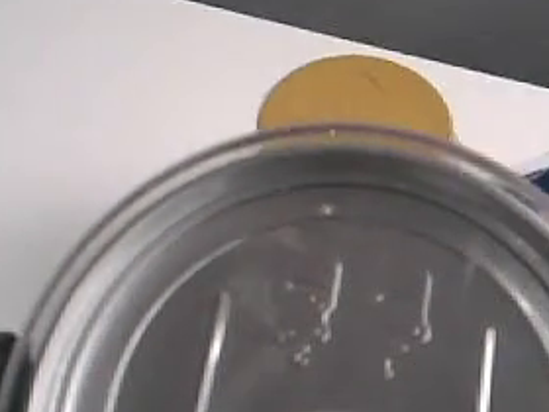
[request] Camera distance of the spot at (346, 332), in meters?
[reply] 0.106 m
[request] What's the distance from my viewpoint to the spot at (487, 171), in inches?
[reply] 4.3 in
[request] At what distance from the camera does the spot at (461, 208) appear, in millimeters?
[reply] 109 mm
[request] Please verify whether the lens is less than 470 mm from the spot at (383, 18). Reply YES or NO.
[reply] NO
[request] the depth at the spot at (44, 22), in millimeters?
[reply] 728 mm
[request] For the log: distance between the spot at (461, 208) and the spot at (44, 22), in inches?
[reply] 26.1 in
